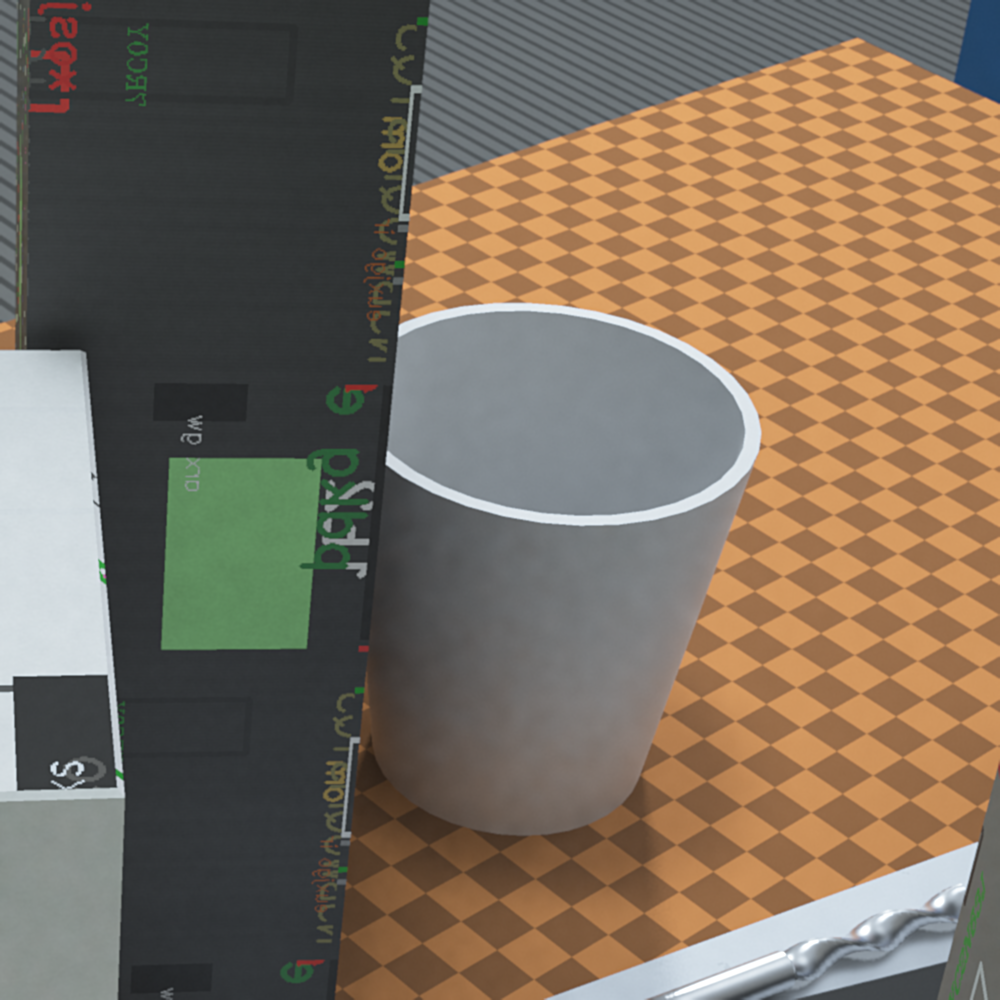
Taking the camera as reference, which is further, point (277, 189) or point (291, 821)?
point (291, 821)

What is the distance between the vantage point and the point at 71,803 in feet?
1.011

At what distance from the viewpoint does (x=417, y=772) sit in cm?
54.6

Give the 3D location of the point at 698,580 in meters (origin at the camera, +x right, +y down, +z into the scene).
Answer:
(0.038, 0.015, 0.522)

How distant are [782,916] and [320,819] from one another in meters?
0.122

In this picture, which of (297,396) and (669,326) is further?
(669,326)

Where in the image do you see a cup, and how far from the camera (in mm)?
(535, 606), 505 mm

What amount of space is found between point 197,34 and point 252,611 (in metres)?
0.098

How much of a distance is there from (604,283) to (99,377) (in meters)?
0.363

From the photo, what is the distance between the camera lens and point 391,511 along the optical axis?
50.8 centimetres

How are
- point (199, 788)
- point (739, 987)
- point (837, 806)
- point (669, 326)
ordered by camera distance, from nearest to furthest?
point (199, 788)
point (739, 987)
point (837, 806)
point (669, 326)

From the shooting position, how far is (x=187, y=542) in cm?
41.5

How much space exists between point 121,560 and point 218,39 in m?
0.087

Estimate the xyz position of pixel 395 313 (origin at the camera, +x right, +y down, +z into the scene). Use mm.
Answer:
(-15, -27, 398)

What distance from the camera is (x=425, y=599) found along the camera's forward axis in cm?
51.4

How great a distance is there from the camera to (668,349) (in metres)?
0.551

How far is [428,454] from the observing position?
561 millimetres

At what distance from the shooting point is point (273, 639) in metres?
0.428
